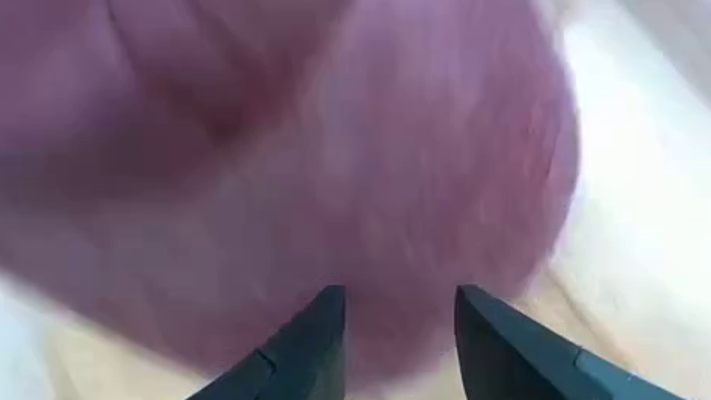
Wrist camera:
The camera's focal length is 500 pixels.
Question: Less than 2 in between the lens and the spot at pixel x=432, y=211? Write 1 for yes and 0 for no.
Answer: 0

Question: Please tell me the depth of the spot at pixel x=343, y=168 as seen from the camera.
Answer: 5.0 in

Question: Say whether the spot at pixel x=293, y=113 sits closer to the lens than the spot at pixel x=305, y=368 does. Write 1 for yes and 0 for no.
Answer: 0

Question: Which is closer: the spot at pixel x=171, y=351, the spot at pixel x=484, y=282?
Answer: The spot at pixel x=484, y=282

